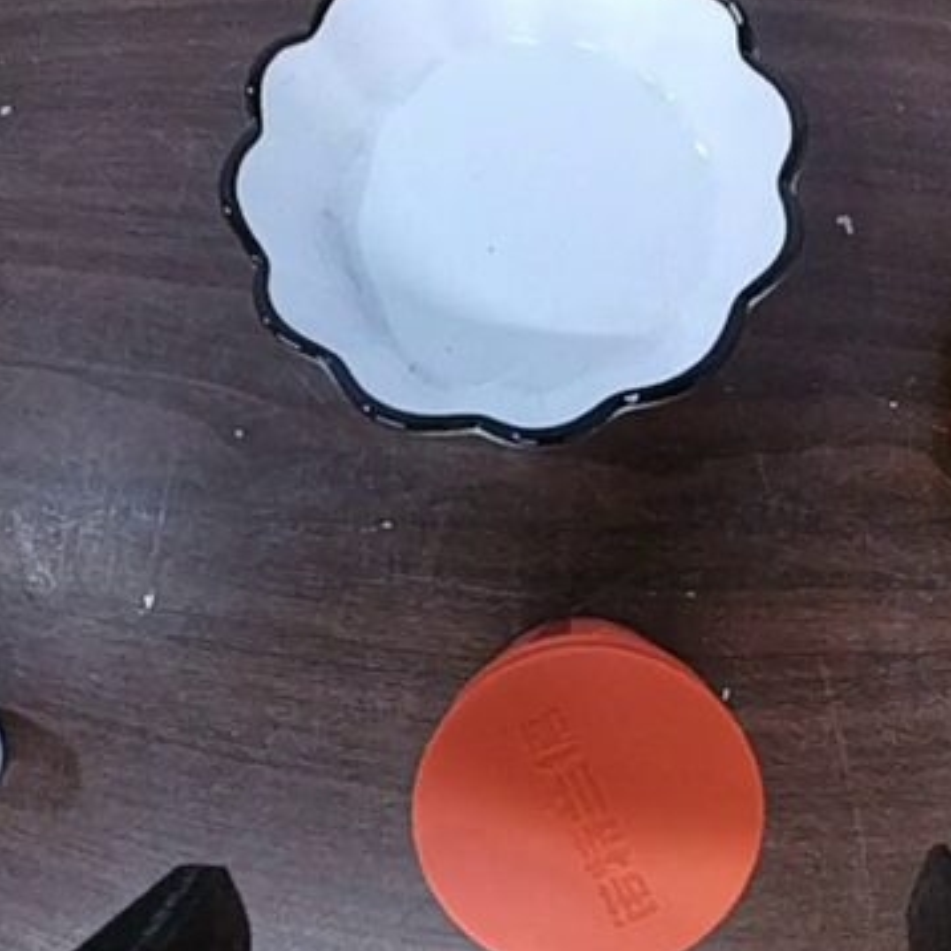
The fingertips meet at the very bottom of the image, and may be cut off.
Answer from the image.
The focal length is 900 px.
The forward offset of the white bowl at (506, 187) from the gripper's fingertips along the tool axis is 0.187m.
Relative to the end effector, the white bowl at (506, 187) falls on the left.
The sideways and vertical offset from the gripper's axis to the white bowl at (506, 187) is 0.018m left and 0.054m up.
